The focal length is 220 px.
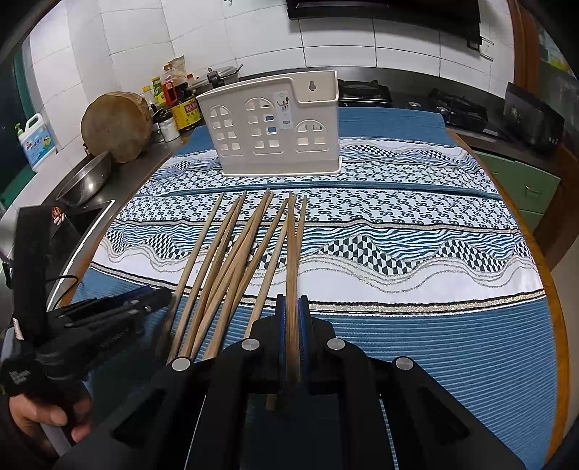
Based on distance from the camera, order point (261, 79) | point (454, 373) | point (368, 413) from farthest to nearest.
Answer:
point (261, 79)
point (454, 373)
point (368, 413)

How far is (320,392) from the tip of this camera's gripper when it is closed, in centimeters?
6.3

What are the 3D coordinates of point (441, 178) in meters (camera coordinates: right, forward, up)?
(0.225, 0.261, 0.101)

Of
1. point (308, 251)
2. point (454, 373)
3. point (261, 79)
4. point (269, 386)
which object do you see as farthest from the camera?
point (261, 79)

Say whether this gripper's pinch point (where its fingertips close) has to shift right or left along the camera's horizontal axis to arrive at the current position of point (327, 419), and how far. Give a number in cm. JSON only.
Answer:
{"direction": "right", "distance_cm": 2.7}

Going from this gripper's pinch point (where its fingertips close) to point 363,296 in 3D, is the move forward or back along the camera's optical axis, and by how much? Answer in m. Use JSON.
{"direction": "forward", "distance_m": 0.054}

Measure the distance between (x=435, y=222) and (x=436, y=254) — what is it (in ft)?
0.154

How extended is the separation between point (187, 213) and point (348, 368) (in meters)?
0.302

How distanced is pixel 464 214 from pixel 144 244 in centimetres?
44.3

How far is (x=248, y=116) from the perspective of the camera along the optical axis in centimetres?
25.5

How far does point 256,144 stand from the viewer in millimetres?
289

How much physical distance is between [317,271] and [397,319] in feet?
0.284

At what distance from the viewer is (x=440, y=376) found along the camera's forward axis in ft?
0.403

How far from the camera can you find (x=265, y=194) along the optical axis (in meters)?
0.290

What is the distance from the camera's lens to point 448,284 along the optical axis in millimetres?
171

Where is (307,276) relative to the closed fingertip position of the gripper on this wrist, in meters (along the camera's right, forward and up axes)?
(0.016, 0.077, 0.008)

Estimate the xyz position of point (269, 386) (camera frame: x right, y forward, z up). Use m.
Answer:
(-0.007, 0.069, -0.051)

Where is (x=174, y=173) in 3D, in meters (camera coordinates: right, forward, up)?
(-0.237, 0.403, 0.151)

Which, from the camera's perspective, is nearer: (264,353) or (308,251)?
(264,353)

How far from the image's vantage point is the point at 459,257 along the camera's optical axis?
18.4 cm

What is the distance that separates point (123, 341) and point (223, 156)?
296 mm

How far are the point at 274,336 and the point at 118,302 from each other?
0.534 ft

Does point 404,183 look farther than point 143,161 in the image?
No

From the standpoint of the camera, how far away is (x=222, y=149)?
1.026 ft

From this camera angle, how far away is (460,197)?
9.40 inches

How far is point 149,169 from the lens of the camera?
0.519 metres
